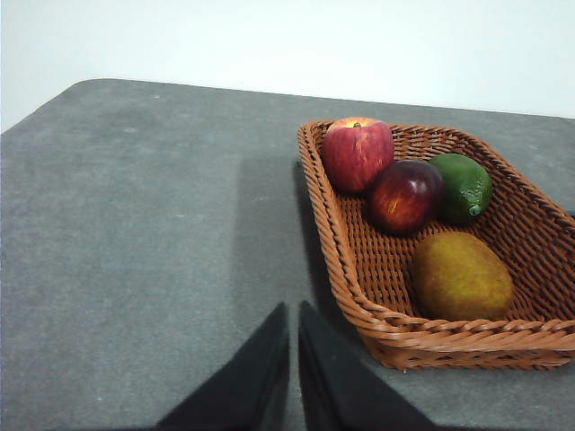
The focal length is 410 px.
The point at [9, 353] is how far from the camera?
23.2 cm
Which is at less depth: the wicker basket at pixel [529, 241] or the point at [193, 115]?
the wicker basket at pixel [529, 241]
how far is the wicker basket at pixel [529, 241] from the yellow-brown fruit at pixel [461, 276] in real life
10.3 cm
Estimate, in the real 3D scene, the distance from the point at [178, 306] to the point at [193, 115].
37.8 cm
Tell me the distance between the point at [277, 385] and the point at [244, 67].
66.8 cm
